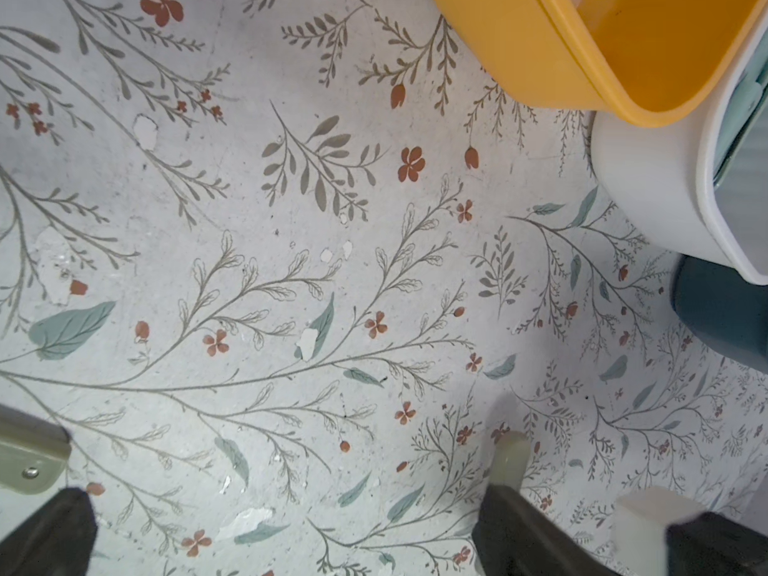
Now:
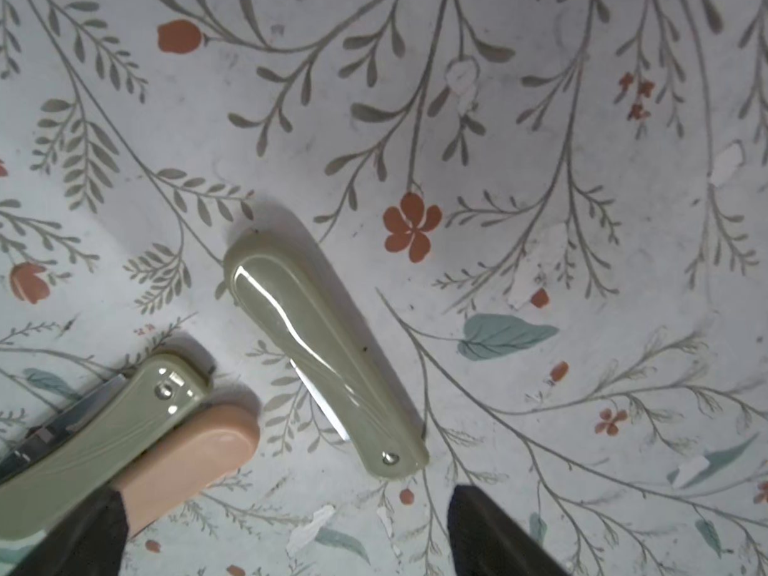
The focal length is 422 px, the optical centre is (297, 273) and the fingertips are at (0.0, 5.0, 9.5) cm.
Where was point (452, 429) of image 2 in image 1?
[89, 417]
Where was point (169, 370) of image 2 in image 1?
out of view
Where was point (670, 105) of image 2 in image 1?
[64, 112]
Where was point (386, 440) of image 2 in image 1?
[13, 462]
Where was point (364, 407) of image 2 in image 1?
out of view
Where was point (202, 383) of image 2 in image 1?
out of view
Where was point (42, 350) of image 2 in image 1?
out of view
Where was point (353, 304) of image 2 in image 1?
out of view
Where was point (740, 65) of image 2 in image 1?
[96, 66]
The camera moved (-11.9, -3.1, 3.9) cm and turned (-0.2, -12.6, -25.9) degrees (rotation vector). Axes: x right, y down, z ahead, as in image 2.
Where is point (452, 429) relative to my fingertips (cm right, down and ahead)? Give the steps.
In image 1: (89, 417)
Lens distortion: small
Corrected for the turn = (89, 417) rotated by (0.2, 12.6, 25.9) degrees = (155, 326)
Disparity in x = 155 - 452 = -297 px
Pixels from centre = 155 - 297 = -142 px
Depth = (focal length * move right - pixels from centre * move ahead) / disparity = (422 * (-11.9) - (-142) * 3.9) / (-297) = (-5021.8 - (-553.8)) / (-297) = -4468 / (-297) = 15.0 cm
Right of the camera ~ 5.6 cm
Down from the camera ~ 5.3 cm
Offset = (right, down, depth) - fingertips = (5.6, 5.3, 15.0) - (0.0, 5.0, 9.5) = (5.6, 0.3, 5.5) cm
If I closed now, would that point be between the fingertips? no
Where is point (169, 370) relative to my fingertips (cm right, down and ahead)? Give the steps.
In image 1: out of view, so can't triangulate
Depth ~ 13.1 cm
Right of the camera ~ -4.0 cm
Down from the camera ~ 2.8 cm
Offset = (right, down, depth) - fingertips = (-4.0, 2.8, 13.1) - (0.0, 5.0, 9.5) = (-4.0, -2.2, 3.6) cm
If I closed now, would that point be between the fingertips? no
